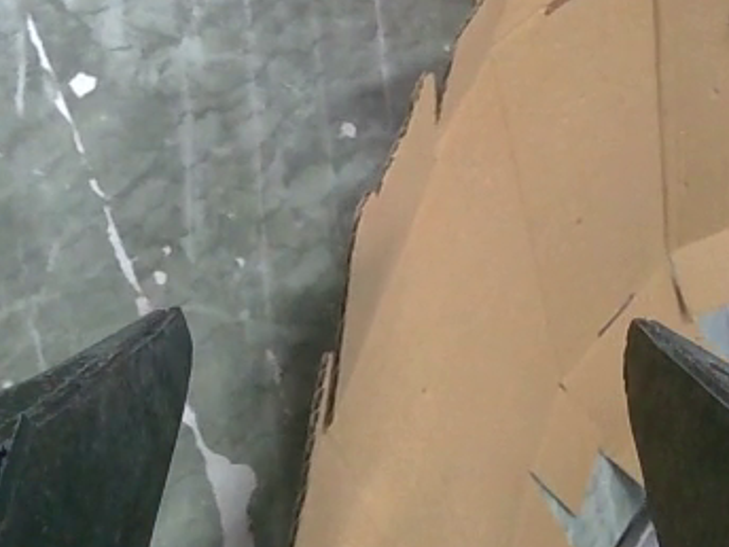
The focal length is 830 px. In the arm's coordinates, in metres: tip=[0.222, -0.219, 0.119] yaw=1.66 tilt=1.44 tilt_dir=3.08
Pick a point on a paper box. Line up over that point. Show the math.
Paper box: at (558, 200)
Spot straight below the gripper: (101, 437)
Gap right in the picture: about 0.139 m
Gap up in the picture: about 0.112 m
Picture right, in the arm's axes = (cos(yaw), sin(yaw)) = (cos(1.66), sin(1.66)) = (-0.089, 0.996)
Picture up, in the arm's axes = (-sin(yaw), cos(yaw)) = (-0.996, -0.089)
Move = gap right * picture right + gap up * picture up = 0.139 * (-0.089, 0.996) + 0.112 * (-0.996, -0.089) = (-0.124, 0.128) m
Goal = tip + move = (0.222, -0.219) + (-0.124, 0.128) = (0.098, -0.091) m
Length of the move = sqrt((-0.124)^2 + 0.128^2) = 0.178 m
Lined up before the move (within 0.02 m)? 0.178 >= 0.02, so no
